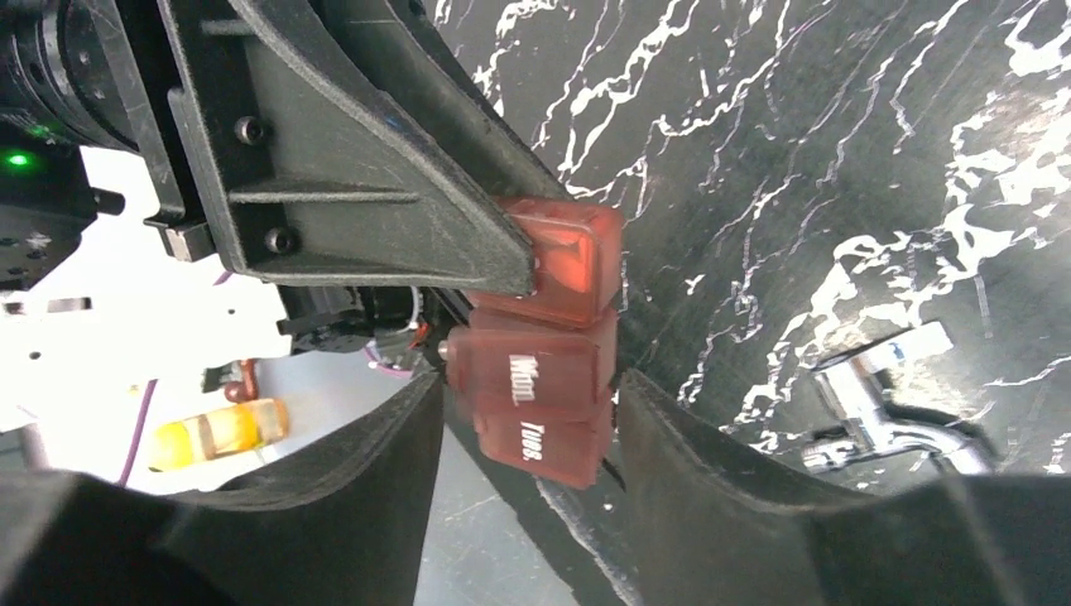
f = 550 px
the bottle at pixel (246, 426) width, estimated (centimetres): 6.5
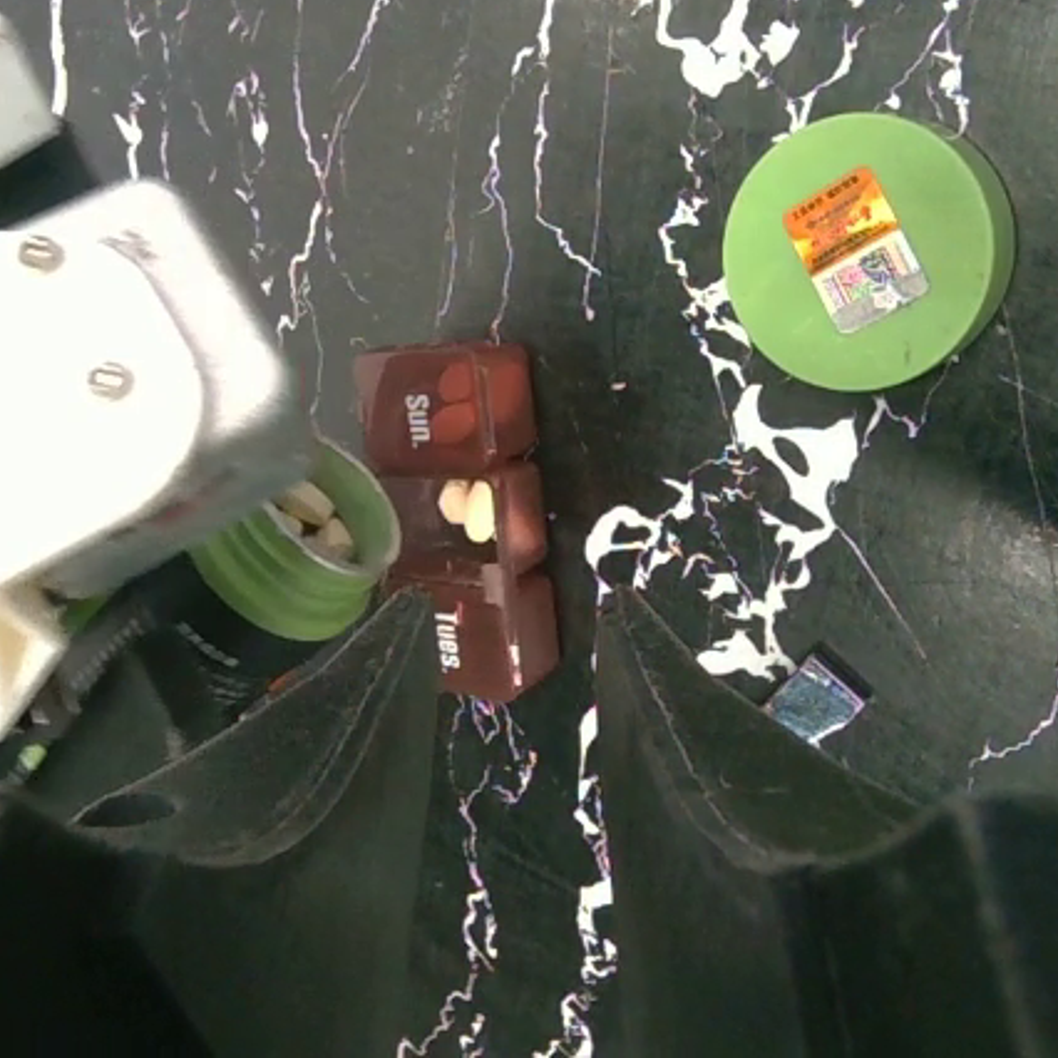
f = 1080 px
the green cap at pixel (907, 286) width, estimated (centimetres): 5.0
